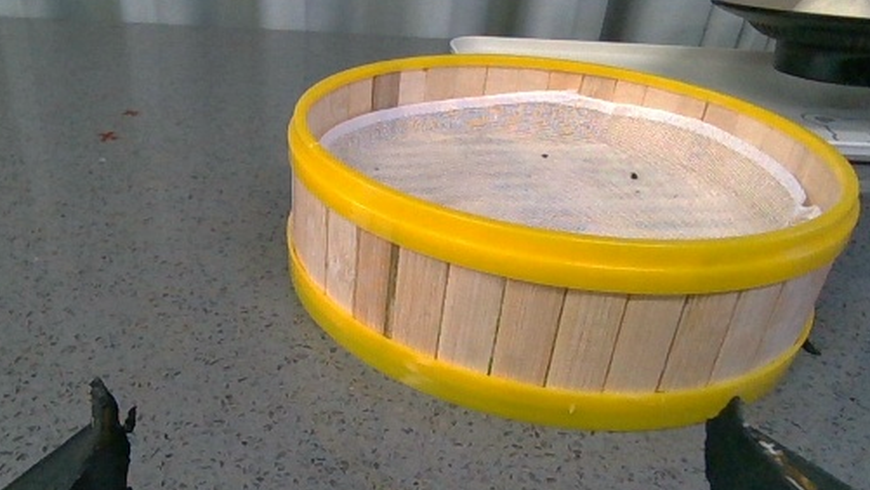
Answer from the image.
- the steamer basket at (509, 318) forward distance from tips along the gripper's pointing direction: 9.7 cm
- lateral correction for the steamer basket at (509, 318): right by 3.9 cm
